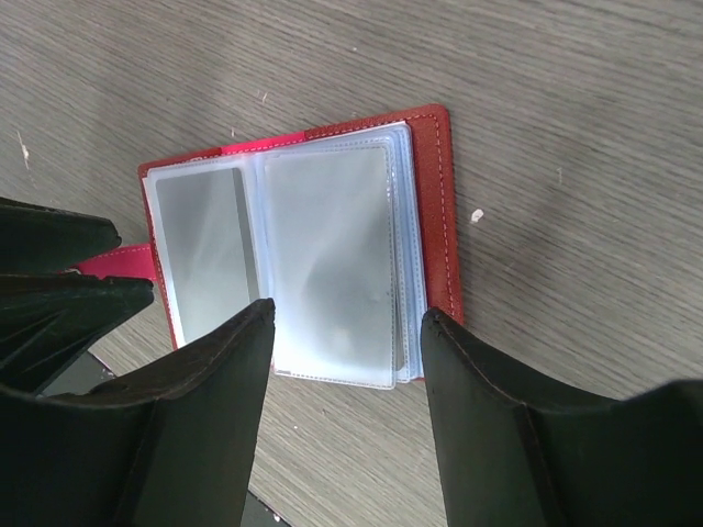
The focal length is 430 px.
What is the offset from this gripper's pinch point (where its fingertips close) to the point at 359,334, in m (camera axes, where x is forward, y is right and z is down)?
(0.021, 0.005, 0.010)

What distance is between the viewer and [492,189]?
0.15m

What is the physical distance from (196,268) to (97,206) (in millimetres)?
86

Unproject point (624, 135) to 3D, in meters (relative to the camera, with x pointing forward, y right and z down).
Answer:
(0.130, 0.083, -0.039)

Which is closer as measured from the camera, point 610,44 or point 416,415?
point 610,44

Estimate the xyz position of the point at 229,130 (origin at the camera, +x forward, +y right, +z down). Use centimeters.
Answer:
(19.4, -5.6, -6.0)

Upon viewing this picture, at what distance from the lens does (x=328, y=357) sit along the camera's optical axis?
17.8cm

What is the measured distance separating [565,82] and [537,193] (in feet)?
0.12

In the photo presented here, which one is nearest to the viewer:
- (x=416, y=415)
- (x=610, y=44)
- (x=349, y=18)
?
(x=610, y=44)

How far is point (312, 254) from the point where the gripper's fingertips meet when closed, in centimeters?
3.6

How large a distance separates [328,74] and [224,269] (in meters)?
0.10

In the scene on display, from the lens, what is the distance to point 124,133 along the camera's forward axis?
22.4cm

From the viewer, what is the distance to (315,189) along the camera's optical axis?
0.552 ft

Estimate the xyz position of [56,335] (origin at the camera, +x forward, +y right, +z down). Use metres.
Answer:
(0.166, -0.116, 0.028)

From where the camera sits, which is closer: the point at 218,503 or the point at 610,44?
the point at 218,503

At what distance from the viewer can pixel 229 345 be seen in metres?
0.10

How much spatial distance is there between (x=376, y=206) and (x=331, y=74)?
0.185ft

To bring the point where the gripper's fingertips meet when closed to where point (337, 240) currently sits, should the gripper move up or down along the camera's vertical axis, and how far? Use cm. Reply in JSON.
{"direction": "up", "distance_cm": 2.7}

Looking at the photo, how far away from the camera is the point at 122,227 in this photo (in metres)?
0.24

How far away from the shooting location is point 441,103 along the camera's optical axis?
0.15 meters

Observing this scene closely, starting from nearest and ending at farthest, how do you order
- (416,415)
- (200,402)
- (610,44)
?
(200,402) < (610,44) < (416,415)

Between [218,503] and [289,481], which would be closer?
[218,503]

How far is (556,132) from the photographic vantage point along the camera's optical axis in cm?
13.8

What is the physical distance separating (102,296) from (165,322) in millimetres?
70

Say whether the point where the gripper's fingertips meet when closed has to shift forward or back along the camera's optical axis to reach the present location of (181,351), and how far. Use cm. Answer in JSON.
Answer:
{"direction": "back", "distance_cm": 5.1}

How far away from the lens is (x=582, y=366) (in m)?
0.15

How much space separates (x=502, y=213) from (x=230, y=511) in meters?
0.12
